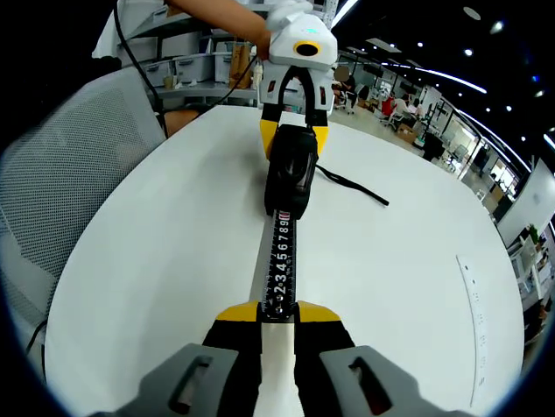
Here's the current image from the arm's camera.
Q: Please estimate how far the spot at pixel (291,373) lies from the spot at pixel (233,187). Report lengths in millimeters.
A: 210
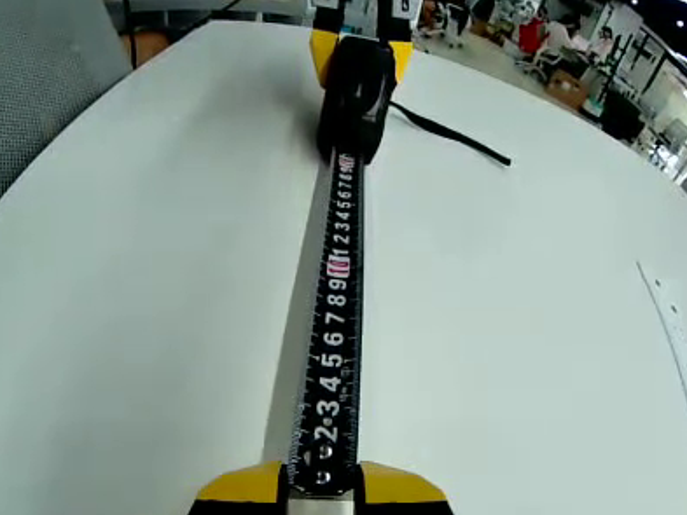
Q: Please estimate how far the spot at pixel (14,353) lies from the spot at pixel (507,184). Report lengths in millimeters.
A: 380
